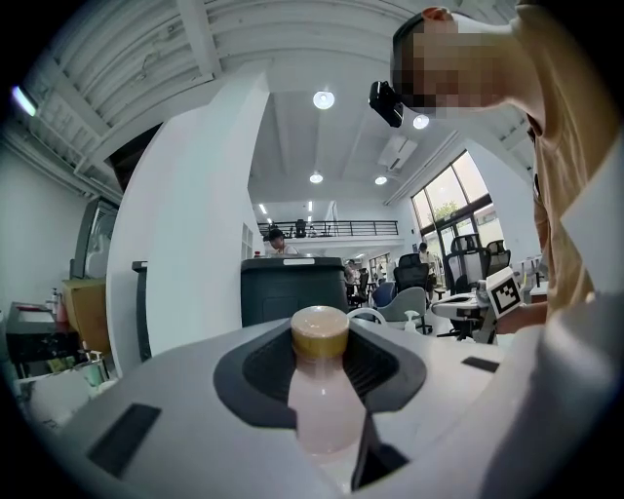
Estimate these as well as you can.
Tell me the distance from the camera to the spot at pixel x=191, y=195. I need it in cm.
35 centimetres
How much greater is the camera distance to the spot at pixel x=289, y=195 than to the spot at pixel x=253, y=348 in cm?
561 centimetres
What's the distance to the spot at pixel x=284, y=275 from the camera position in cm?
63 centimetres
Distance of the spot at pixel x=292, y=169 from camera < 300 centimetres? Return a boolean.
false
